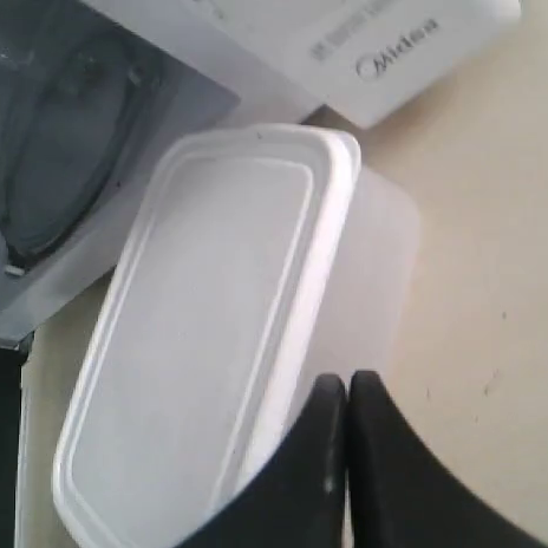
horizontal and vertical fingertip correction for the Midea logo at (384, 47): 16 mm to the right, 70 mm up.
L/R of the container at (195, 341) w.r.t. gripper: Left.
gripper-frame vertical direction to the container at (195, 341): Down.
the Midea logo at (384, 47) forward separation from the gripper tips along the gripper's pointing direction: 133 mm.
